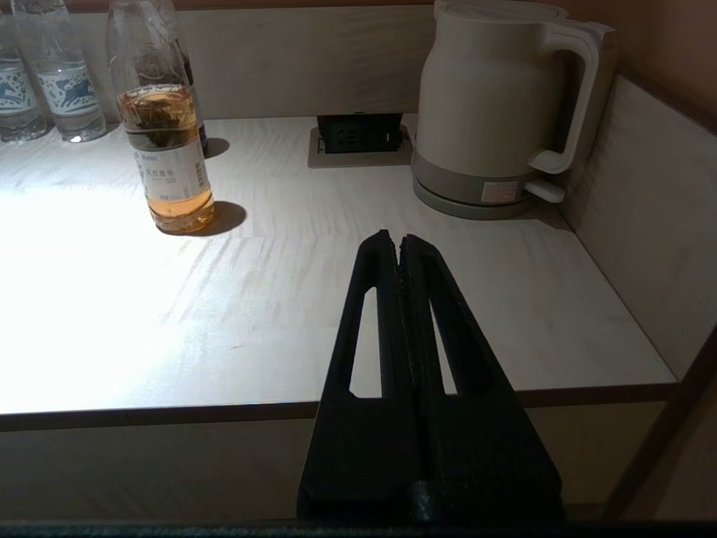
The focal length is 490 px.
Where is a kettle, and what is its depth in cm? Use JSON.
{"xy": [485, 161], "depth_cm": 46.1}
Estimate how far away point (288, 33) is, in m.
0.66
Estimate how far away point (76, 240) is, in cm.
47.8
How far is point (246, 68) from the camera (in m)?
0.69
